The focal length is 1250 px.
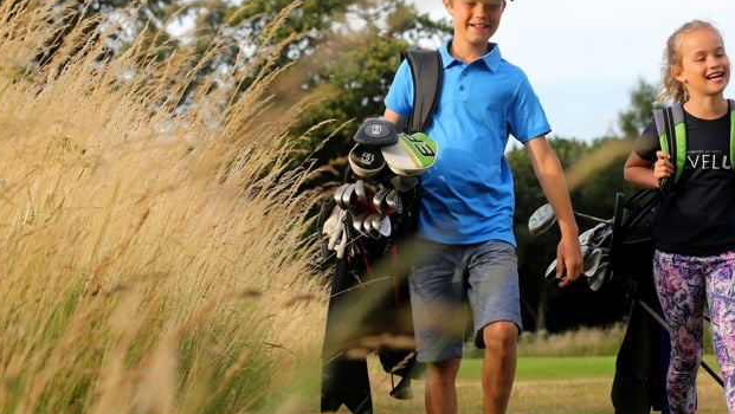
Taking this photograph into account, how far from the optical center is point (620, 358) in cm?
655

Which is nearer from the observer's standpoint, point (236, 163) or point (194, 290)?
point (194, 290)

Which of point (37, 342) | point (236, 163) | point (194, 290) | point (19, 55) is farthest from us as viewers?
point (236, 163)

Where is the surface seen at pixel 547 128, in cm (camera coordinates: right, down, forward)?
(81, -36, 561)

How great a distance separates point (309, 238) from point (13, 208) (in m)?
3.55

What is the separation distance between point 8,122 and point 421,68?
2.89m

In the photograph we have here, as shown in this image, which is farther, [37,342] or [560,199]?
[560,199]

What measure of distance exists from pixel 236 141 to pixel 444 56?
1.07 metres

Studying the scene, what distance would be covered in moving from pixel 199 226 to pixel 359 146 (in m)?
0.74

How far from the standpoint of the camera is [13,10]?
5779 millimetres

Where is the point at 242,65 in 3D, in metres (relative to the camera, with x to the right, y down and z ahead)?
(-0.50, -0.57, 5.09)

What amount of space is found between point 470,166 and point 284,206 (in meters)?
1.74

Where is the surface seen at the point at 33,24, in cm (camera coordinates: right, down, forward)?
(-139, -76, 534)

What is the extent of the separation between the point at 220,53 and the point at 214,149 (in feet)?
7.35

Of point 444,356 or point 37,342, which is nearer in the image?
point 37,342

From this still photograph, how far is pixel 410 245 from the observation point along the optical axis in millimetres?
5426

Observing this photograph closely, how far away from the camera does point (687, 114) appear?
5.95m

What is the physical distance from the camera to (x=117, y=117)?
17.7 feet

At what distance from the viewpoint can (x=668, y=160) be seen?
5833 mm

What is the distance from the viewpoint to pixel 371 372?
37.9 feet

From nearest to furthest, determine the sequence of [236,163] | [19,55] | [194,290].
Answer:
1. [19,55]
2. [194,290]
3. [236,163]

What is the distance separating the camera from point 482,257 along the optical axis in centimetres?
541

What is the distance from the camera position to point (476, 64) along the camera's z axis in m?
5.62
